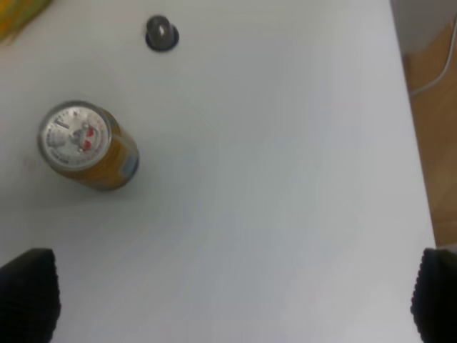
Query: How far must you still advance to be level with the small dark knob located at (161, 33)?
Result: 14.5 inches
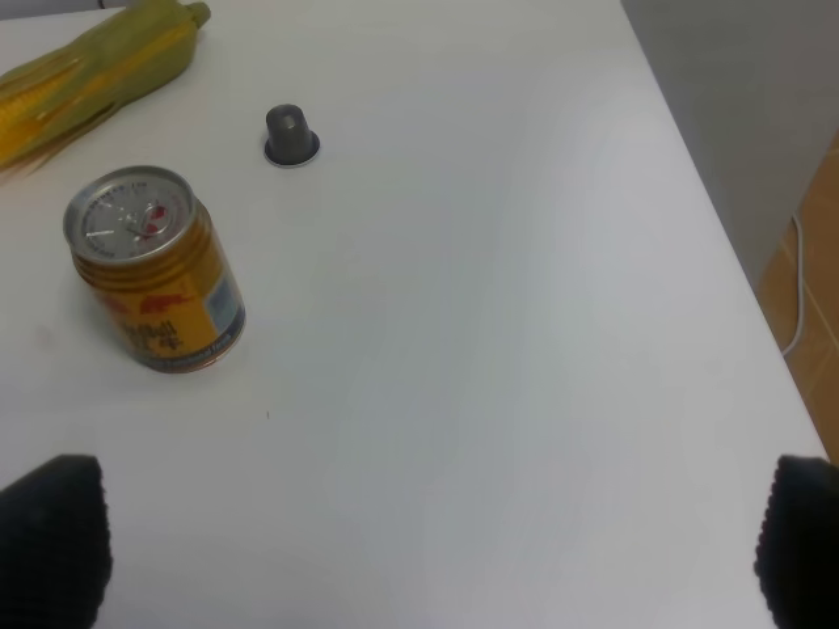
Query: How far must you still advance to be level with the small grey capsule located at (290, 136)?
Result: 16.3 inches
